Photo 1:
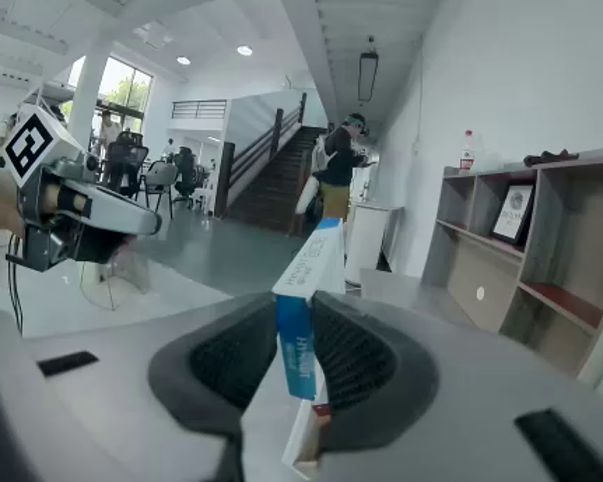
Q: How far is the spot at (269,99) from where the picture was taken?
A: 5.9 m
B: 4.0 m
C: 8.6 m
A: B: 4.0 m
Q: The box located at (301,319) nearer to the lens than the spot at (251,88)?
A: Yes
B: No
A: A: Yes
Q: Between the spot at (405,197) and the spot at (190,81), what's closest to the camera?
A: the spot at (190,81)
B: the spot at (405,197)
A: B: the spot at (405,197)
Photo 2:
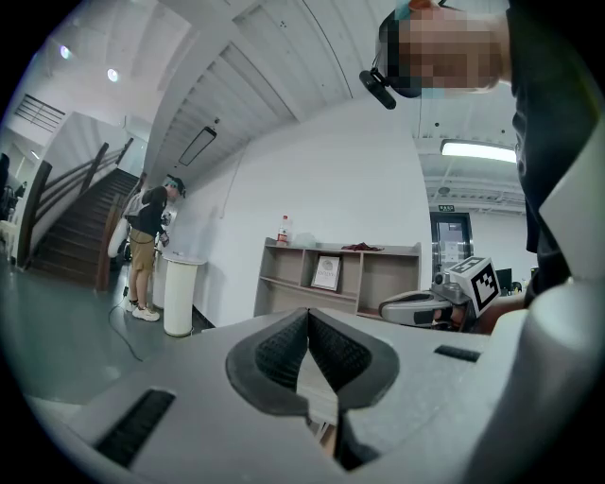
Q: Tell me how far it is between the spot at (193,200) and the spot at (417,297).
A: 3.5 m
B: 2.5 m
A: A: 3.5 m
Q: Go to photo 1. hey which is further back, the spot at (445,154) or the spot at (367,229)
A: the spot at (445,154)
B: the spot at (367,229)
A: B: the spot at (367,229)
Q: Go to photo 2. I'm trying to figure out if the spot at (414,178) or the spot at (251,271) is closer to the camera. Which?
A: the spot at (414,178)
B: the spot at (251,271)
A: A: the spot at (414,178)
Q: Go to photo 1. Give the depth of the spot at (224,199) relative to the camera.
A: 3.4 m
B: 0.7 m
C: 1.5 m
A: A: 3.4 m
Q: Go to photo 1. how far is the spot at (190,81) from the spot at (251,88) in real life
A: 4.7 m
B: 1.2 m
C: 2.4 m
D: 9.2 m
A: C: 2.4 m
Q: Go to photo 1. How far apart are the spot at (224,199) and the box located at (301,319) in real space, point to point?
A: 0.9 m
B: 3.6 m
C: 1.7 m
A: B: 3.6 m
